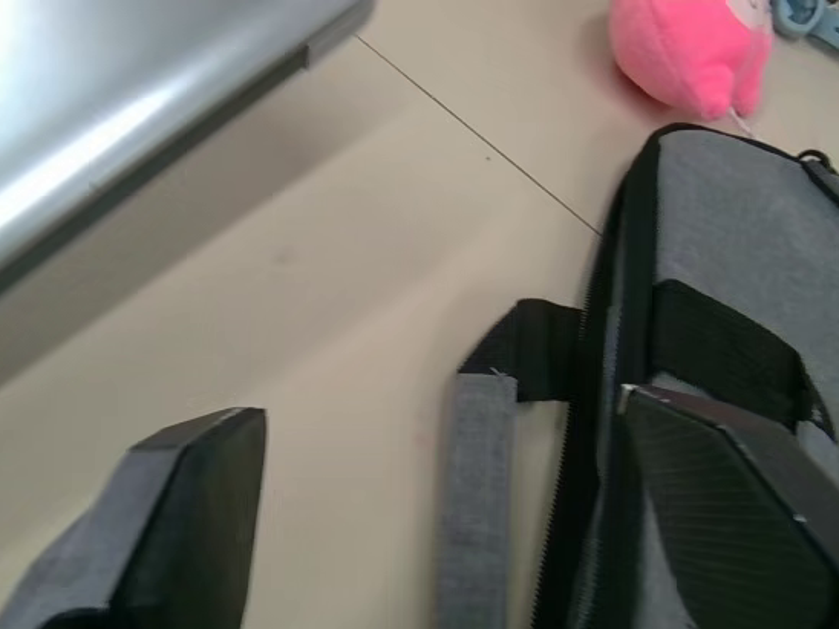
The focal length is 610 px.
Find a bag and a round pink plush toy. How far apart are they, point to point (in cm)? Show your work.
Bag: at (708, 562), depth ≈ 7.8 cm
Round pink plush toy: at (697, 54), depth ≈ 26.1 cm
Difference in the image plane ≈ 18.7 cm
Depth difference = 26.1 - 7.8 = 18.3 cm
Total distance = √(difference in the image plane² + depth difference²) = √(18.7² + 18.3²) = 26.2 cm
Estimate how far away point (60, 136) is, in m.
0.13
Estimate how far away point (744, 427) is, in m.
0.08
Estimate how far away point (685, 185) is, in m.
0.23
